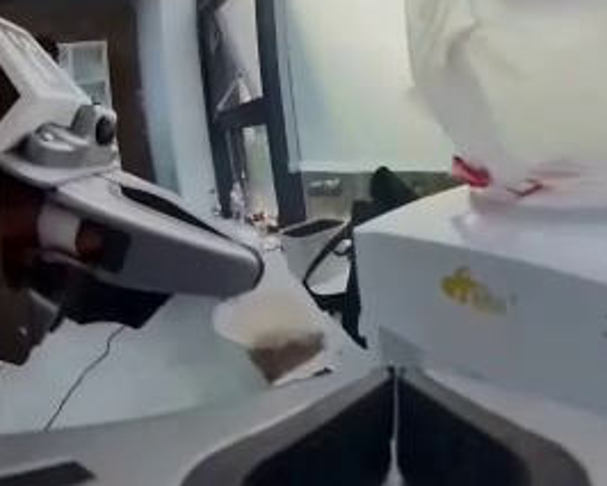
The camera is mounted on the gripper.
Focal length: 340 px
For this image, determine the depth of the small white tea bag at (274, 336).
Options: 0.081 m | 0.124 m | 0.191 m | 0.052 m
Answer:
0.191 m
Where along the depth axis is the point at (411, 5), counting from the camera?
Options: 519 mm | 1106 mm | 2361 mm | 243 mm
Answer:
243 mm
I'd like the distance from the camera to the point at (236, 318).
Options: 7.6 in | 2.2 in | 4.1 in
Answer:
7.6 in
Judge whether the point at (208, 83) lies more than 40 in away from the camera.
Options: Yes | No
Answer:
Yes
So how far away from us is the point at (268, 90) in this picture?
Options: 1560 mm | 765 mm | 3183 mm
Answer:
1560 mm
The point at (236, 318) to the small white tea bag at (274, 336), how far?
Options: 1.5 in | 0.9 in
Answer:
0.9 in
